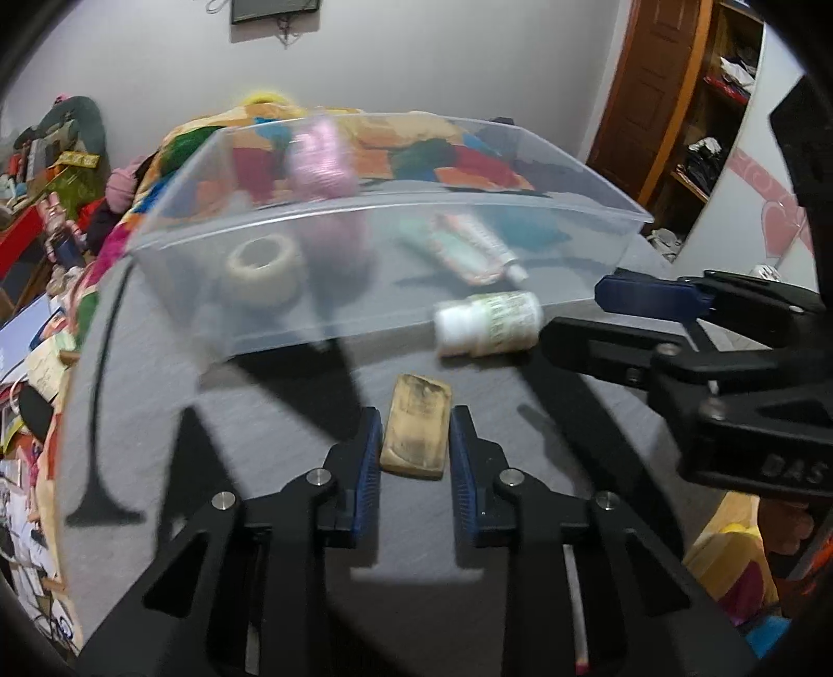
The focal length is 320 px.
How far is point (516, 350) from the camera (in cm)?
14.8
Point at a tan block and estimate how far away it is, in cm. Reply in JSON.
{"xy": [417, 433], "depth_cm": 11.9}
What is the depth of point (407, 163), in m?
0.24
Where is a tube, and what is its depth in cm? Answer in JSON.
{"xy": [491, 244], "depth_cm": 13.2}
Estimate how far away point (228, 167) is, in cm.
17.8
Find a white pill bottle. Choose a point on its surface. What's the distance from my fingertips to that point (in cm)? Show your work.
Where the fingertips would meet: at (415, 420), depth ≈ 13.1 cm
White pill bottle: at (487, 322), depth ≈ 13.5 cm
Forward = object depth - fingertip depth = 13.5 - 13.1 = 0.4 cm
Right of the fingertips ≈ 3.1 cm
Down from the fingertips ≈ -4.1 cm
Straight-line distance = √(forward² + right² + down²) = √(0.4² + 3.1² + (-4.1)²) = 5.2 cm
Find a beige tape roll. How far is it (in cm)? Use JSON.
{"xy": [263, 268], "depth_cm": 10.6}
